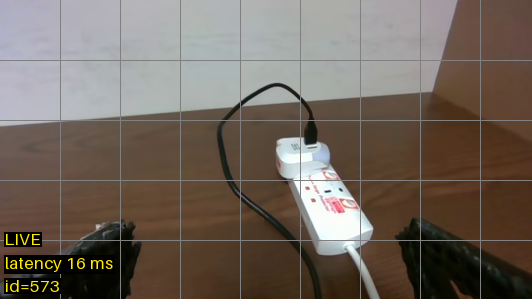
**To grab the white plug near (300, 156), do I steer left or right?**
right

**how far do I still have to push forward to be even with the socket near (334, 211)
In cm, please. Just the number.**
16.7

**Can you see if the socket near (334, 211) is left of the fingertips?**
no

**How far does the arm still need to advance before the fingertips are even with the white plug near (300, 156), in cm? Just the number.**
23.5

